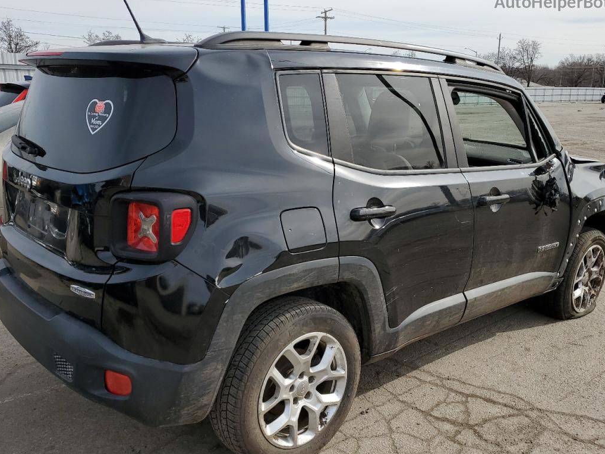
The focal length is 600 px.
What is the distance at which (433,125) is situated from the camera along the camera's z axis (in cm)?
331

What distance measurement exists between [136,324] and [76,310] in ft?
1.14

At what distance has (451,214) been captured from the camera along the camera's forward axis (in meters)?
3.20

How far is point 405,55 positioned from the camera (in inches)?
128

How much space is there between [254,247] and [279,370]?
650 millimetres

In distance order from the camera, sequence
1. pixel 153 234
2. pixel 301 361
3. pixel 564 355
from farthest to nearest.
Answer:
pixel 564 355 → pixel 301 361 → pixel 153 234

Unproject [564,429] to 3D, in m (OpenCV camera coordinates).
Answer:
(1.37, 1.06, 3.08)

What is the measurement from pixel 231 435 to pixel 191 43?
1.70 metres

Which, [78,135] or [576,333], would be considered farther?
[576,333]

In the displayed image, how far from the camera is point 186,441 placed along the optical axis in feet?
9.78

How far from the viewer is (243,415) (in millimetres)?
2482

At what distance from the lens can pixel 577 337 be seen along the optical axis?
168 inches

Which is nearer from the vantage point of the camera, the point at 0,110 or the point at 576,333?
the point at 576,333

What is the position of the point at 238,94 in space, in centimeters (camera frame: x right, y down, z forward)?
(-27, -56, 253)

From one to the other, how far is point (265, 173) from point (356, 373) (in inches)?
43.9

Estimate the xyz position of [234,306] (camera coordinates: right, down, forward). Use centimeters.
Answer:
(-27, 32, 237)

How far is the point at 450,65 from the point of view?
11.5 ft

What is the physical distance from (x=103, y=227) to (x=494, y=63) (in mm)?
2811

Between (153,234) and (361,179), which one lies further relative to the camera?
(361,179)

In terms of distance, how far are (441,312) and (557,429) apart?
32.9 inches

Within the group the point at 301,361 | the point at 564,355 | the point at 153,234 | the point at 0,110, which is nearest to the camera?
the point at 153,234

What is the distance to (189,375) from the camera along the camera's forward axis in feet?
7.62

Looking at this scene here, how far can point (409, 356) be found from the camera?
3.97 meters
